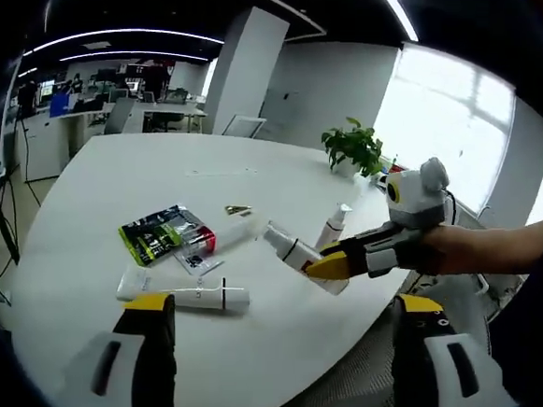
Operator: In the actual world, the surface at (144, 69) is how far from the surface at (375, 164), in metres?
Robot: 5.25 m.
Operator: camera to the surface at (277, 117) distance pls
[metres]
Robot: 3.56 m.
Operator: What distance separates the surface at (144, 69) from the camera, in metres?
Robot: 3.18 m.
